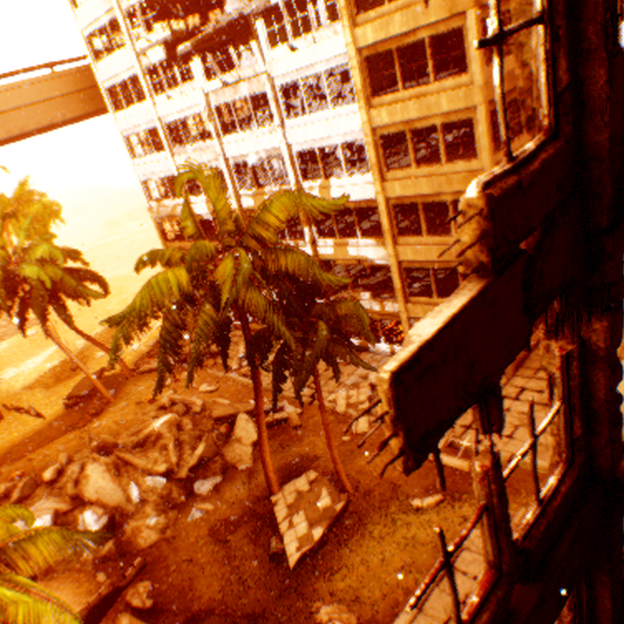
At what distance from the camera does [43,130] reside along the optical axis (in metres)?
38.6

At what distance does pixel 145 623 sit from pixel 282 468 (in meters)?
8.54

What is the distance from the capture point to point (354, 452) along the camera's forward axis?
2262 cm

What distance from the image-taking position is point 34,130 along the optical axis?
34.9m

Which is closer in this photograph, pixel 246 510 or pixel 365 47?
pixel 246 510

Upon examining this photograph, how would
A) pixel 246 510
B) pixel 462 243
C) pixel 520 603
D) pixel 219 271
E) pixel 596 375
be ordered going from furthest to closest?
pixel 246 510 > pixel 219 271 > pixel 596 375 > pixel 520 603 > pixel 462 243

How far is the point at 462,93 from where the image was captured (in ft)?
67.7

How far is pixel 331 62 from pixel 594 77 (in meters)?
21.6

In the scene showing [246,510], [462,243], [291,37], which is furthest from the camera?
[291,37]

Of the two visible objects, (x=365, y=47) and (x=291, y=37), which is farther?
(x=291, y=37)

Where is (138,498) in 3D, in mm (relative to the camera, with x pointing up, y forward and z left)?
(-8039, 21511, 7473)

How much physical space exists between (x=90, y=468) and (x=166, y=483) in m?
3.63

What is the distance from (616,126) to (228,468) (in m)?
21.4

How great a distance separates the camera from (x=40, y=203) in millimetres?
40999

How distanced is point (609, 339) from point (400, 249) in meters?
21.0

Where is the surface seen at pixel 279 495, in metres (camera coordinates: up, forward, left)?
(-7.37, 20.53, 1.35)

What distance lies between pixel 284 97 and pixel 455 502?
19780 mm

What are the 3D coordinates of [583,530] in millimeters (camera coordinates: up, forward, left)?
(-2110, 5154, -2568)

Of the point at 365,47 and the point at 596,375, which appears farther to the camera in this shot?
the point at 365,47

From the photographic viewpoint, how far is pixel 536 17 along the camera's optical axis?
3689 mm

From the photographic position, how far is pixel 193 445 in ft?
78.8

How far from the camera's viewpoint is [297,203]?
15.7 m

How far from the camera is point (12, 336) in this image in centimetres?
5040
